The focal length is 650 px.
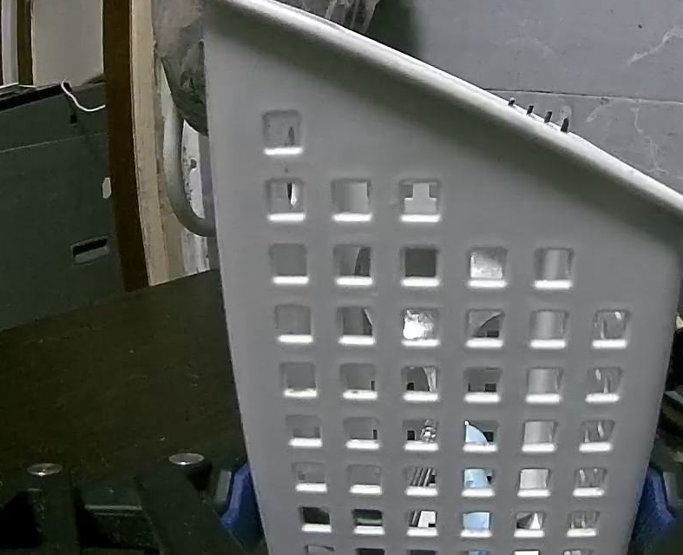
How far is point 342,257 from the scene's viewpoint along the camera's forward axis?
0.089 m

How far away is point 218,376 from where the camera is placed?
35.5 cm

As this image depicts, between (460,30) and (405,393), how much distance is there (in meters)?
0.557

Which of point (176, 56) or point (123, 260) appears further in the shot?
point (123, 260)

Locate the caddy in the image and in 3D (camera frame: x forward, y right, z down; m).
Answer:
(442,302), at (0.088, 0.014, 0.003)

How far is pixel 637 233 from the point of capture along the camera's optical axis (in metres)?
0.080

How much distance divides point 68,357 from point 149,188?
0.452 meters

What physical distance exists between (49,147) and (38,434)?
85.4cm

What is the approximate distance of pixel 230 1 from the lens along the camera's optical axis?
0.266ft

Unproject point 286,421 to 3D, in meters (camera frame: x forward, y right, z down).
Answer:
(0.102, -0.009, 0.023)

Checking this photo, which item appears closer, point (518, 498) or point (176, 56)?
point (518, 498)

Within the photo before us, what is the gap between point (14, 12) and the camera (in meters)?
1.536

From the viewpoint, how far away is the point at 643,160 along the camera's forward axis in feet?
1.595

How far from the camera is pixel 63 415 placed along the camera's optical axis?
31.3cm

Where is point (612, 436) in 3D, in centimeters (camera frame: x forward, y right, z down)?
(9.1, 4.1, 2.4)

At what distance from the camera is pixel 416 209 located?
0.278ft

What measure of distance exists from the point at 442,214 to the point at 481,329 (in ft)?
0.058

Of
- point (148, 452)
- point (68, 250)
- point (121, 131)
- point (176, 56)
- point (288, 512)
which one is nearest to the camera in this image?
point (288, 512)
